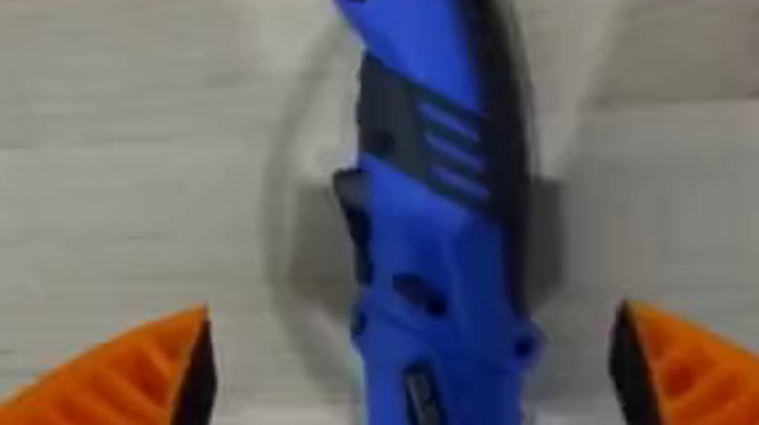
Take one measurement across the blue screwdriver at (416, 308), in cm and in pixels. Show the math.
Real size ≈ 5.0 cm
Endpoints: (354, 311), (527, 303)
Apparent size = sqrt((527 - 354)^2 + (311 - 303)^2) = 173 px
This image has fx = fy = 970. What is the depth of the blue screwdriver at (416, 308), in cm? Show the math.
Depth = focal length * real size / apparent size = 970 * 5.0 / 173 = 28.0 cm
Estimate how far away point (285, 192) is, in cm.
31.0
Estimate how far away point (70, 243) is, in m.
0.322
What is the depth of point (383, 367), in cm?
27.9
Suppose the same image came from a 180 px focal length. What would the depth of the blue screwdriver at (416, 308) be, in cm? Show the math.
Depth = focal length * real size / apparent size = 180 * 5.0 / 173 = 5.2 cm
